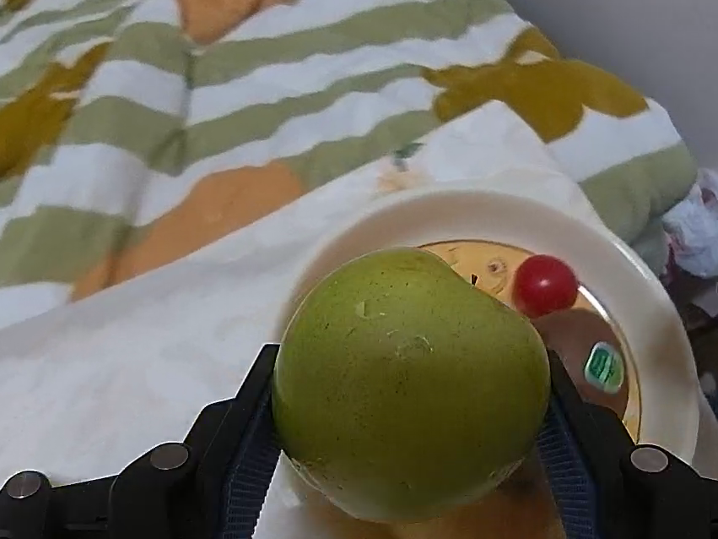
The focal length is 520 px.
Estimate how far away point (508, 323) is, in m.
0.088
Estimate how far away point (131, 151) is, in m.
0.461
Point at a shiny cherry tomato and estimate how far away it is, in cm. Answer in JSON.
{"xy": [543, 281], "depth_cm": 23.7}
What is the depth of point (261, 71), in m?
0.619
